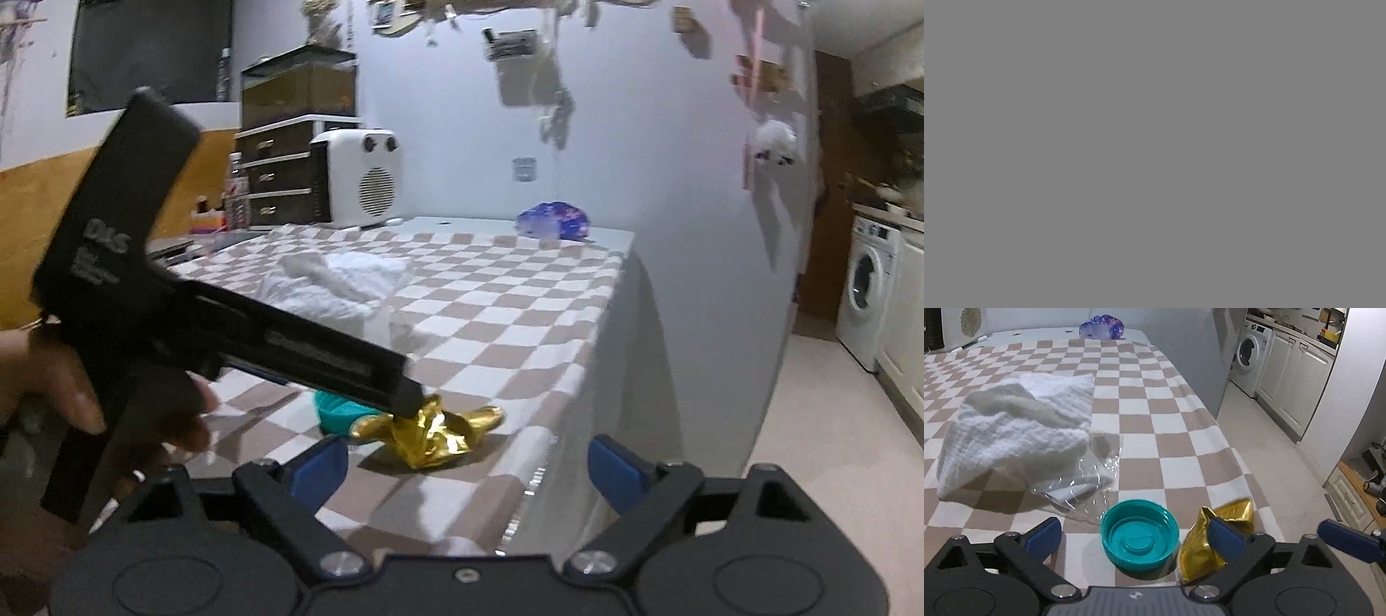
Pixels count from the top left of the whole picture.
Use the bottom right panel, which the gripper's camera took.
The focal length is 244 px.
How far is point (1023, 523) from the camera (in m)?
0.16
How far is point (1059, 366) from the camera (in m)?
0.41
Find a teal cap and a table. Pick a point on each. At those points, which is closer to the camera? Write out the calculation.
Teal cap: at (1140, 540), depth ≈ 14.5 cm
Table: at (1152, 421), depth ≈ 28.3 cm
Compare the depths: 14.5 < 28.3
Closer to the camera: teal cap
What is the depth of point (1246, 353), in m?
2.36
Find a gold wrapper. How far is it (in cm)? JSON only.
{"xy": [1204, 546], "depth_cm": 12.7}
